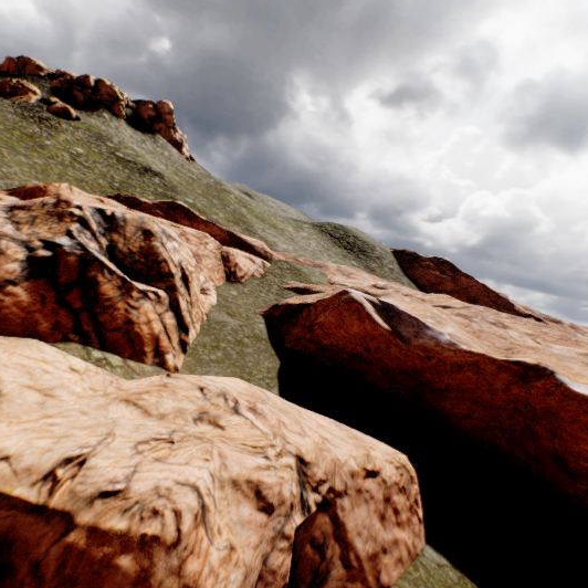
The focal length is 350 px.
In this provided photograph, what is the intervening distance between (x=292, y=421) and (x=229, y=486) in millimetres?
4621

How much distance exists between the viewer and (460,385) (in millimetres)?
21020

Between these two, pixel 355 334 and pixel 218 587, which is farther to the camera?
pixel 355 334

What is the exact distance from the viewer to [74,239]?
15.3m

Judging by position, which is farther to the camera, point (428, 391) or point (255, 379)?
point (428, 391)

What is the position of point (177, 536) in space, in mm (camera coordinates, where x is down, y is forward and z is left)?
(5171, 7597, 2494)

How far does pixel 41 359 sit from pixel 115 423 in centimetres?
395

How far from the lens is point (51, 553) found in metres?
6.95

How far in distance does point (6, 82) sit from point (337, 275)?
179ft

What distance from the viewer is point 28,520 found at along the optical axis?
715 cm

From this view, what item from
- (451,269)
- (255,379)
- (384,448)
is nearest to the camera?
(384,448)

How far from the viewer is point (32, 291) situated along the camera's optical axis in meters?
13.6

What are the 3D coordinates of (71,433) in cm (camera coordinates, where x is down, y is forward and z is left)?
(368, 924, 587)

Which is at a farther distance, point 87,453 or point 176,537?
point 87,453

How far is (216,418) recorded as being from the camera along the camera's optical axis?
1195 centimetres

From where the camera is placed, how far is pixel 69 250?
48.6 feet

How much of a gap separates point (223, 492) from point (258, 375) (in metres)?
11.0

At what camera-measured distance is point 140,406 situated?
1145 cm

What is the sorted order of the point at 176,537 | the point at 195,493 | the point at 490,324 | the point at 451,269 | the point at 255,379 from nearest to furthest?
1. the point at 176,537
2. the point at 195,493
3. the point at 255,379
4. the point at 490,324
5. the point at 451,269

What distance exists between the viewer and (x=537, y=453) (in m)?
20.7

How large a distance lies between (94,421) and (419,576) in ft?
41.5

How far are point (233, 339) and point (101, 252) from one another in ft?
31.4

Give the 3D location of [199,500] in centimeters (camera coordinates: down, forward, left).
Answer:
(481, 831, 221)
